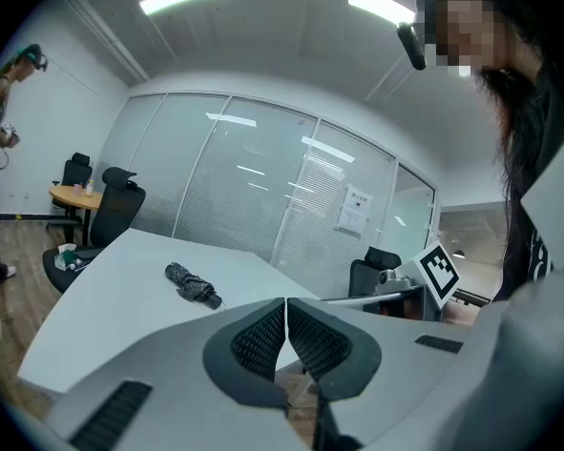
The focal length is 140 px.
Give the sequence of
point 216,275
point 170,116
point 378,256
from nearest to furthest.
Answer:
point 216,275 < point 378,256 < point 170,116

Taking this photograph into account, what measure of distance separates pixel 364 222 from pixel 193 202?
1.806 m

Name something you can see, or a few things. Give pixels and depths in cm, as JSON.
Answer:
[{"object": "paper notice", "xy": [355, 215], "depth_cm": 142.6}]

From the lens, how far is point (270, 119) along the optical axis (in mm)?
1380

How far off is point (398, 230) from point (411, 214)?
0.333m

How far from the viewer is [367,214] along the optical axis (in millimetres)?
1436

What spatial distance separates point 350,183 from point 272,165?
0.846 meters

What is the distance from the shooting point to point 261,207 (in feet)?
4.525

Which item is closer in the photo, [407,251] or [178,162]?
[178,162]

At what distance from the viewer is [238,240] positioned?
136.5 cm

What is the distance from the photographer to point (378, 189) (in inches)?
57.08

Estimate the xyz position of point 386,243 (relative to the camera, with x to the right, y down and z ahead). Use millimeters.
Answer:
(1217, 209, 1462)

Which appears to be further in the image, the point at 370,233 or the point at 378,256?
the point at 370,233

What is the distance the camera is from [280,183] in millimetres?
1389

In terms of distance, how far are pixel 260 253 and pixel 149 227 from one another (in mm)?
1308

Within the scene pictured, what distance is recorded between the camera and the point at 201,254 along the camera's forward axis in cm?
81.7

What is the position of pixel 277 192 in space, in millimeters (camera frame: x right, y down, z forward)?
(-47, -327, 1388)

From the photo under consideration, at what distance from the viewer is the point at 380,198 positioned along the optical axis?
1.451 m
